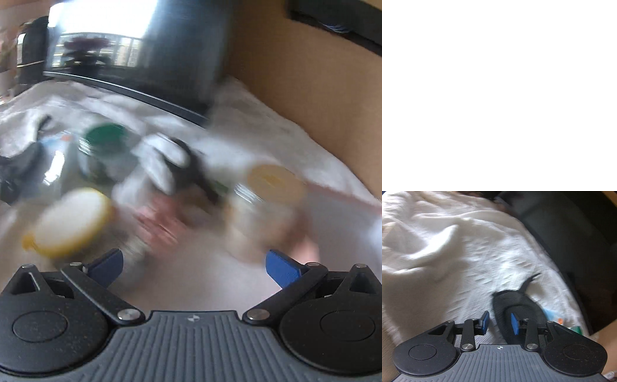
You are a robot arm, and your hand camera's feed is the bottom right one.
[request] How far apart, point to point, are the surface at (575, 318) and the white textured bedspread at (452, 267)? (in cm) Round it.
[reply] 42 centimetres.
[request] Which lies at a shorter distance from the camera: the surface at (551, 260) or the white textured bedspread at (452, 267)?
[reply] The white textured bedspread at (452, 267).
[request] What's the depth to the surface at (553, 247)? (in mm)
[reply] 322 millimetres.
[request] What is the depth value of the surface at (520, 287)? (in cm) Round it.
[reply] 23 centimetres.
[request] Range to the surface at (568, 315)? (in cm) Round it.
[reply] 30 centimetres.
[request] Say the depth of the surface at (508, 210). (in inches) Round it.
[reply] 15 inches.
